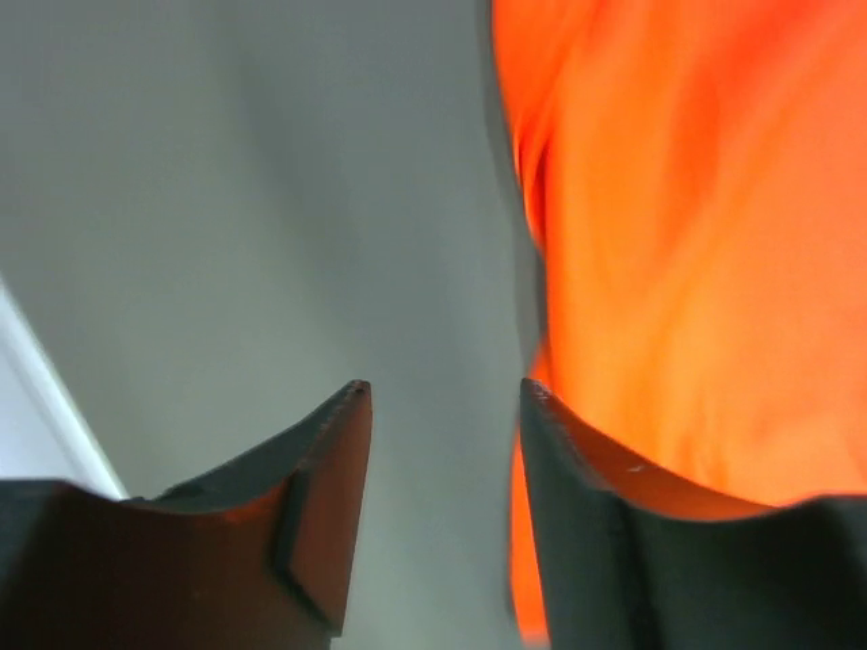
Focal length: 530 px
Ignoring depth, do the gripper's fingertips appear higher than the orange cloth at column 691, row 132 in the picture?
No.

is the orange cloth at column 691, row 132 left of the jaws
No.

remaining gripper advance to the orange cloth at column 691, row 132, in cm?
13.0

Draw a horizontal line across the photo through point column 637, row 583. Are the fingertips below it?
No.

